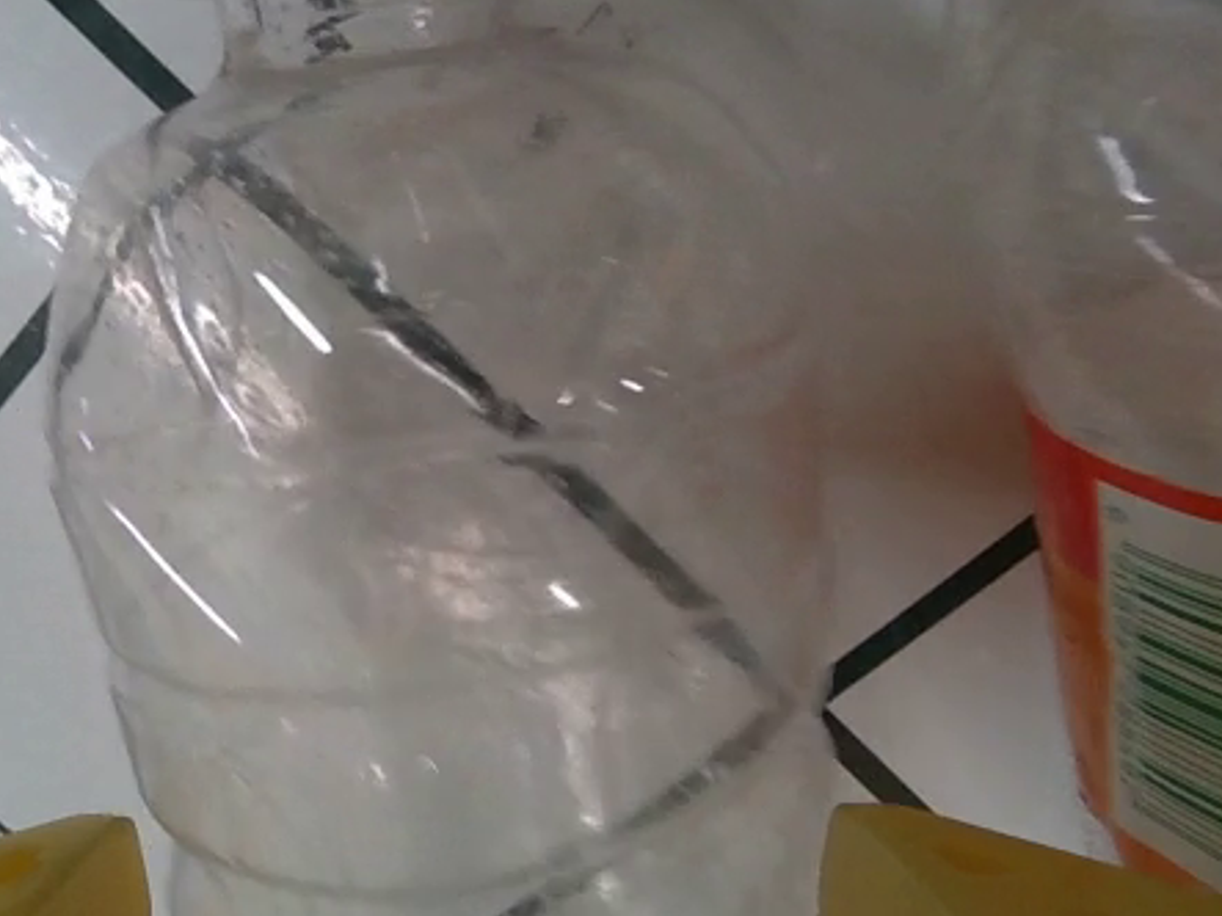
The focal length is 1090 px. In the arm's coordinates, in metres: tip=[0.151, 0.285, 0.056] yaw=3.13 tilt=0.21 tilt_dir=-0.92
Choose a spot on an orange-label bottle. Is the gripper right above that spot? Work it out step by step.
Orange-label bottle: pixel (1195, 602)
Where the gripper would land: (519, 660)
Gap right in the image ≈ 0.052 m
Gap up in the image ≈ 0.027 m
Image right, in the arm's axes = (cos(yaw), sin(yaw)) = (cos(3.13), sin(3.13)) = (-1.000, 0.012)
Image up, in the arm's axes = (-sin(yaw), cos(yaw)) = (-0.012, -1.000)
Move = gap right × image right + gap up × image up = 0.052 × (-1.000, 0.012) + 0.027 × (-0.012, -1.000) = (-0.052, -0.026) m
Goal = tip + move = (0.151, 0.285) + (-0.052, -0.026) = (0.099, 0.259) m
Distance to move = √((-0.052)² + (-0.026)²) = 0.058 m
Lined up (within 0.02 m)? 0.058 ≥ 0.02, so no
